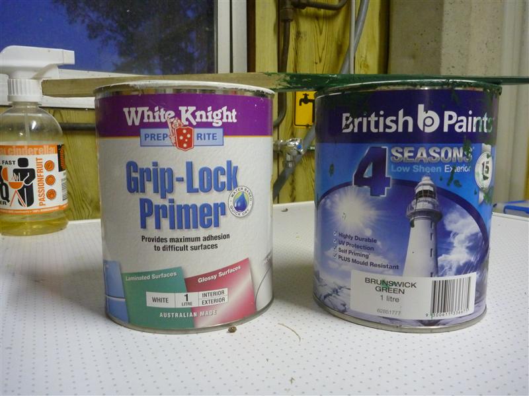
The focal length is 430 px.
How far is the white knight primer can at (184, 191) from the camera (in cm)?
27.6
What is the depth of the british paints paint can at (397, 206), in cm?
27.7
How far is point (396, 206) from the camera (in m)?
0.223
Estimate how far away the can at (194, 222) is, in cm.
27.6
